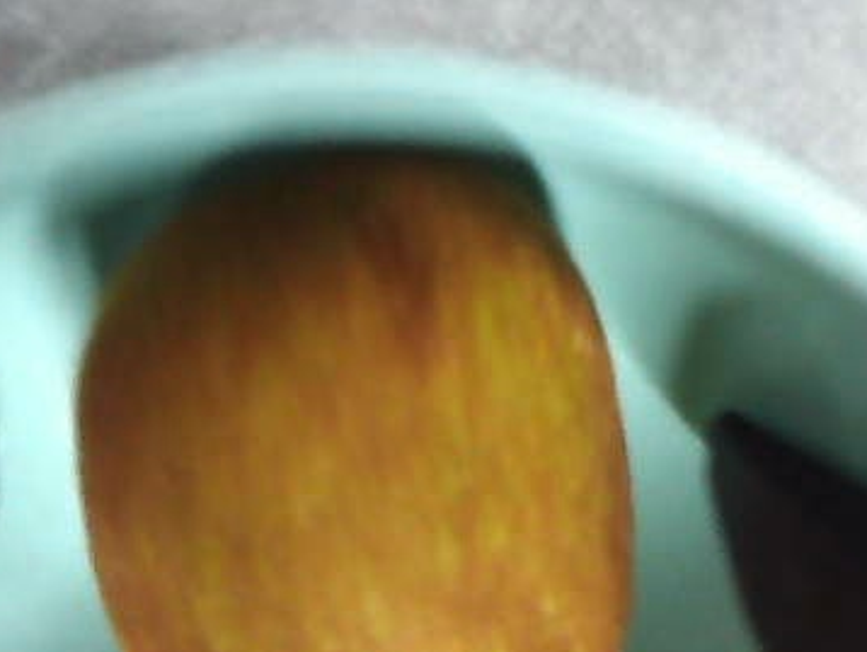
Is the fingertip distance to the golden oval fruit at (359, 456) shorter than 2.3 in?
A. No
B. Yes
B
